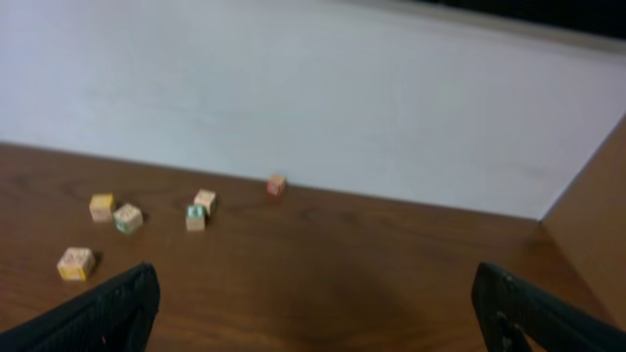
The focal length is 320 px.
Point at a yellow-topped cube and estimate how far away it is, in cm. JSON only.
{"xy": [103, 203], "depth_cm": 52.0}
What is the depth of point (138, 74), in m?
0.554
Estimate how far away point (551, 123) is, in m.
0.588
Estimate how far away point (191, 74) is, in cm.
55.1
